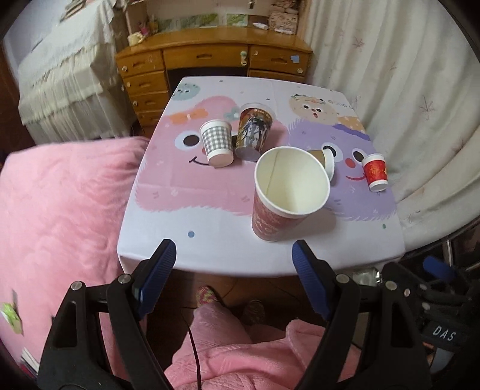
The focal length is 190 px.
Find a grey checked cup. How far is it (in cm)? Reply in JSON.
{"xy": [216, 144], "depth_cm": 37.0}
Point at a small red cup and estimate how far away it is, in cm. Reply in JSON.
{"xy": [375, 171], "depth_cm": 36.4}
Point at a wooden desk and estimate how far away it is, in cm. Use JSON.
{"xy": [210, 56], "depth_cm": 86.4}
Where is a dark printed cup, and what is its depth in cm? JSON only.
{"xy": [253, 133], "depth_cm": 37.8}
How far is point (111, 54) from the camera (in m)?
0.808
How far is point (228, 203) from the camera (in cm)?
37.2
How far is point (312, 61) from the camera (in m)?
0.825
